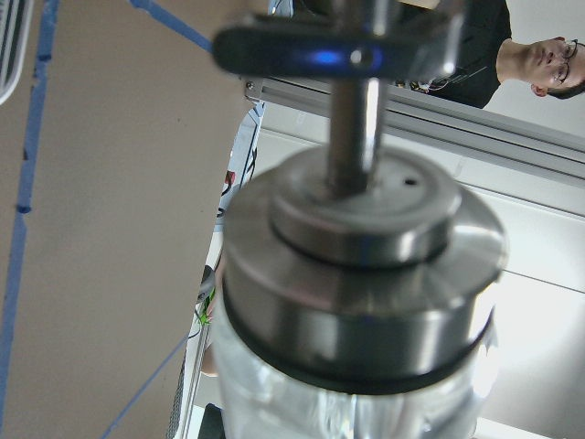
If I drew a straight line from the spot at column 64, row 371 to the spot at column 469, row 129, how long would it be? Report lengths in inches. The direct distance between the spot at column 64, row 371 and the spot at column 469, row 129 works out to 20.3 inches.
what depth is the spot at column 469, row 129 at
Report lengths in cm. The spot at column 469, row 129 appears at a camera distance of 54.7 centimetres.
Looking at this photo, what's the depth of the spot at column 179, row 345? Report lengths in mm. Along the camera's viewing axis, the spot at column 179, row 345 is 642 millimetres out.
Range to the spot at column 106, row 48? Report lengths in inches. The depth of the spot at column 106, row 48 is 10.0 inches.
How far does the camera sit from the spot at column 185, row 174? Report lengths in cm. The z-distance from the camera to the spot at column 185, row 174 is 45.0 centimetres.
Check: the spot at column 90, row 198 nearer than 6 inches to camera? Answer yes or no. No.
